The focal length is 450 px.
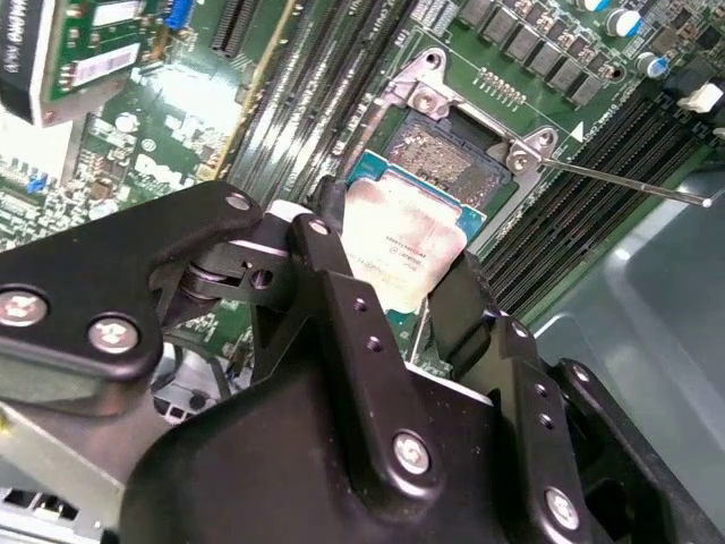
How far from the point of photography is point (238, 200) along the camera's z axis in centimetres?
10.9

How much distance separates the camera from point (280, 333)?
0.336 ft

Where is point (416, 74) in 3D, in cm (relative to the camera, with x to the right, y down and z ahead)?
(2.1, -7.3, 16.9)

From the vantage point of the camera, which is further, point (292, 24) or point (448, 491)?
point (292, 24)

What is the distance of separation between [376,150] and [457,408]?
0.409 feet

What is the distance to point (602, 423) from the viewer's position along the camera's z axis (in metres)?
0.103

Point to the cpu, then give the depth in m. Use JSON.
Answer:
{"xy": [402, 244], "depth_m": 0.150}

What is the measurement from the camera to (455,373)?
0.128 meters

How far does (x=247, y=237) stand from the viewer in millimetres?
106

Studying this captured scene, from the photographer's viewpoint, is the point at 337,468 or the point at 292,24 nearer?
the point at 337,468

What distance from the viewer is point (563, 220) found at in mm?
201

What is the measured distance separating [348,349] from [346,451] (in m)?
0.017

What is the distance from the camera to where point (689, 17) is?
157 millimetres

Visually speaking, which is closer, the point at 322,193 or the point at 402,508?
the point at 402,508

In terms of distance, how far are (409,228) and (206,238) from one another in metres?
0.072

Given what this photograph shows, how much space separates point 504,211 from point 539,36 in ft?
0.231

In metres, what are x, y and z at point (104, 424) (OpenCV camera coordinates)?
(-0.036, 0.022, 0.062)

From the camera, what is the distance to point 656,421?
0.518 ft
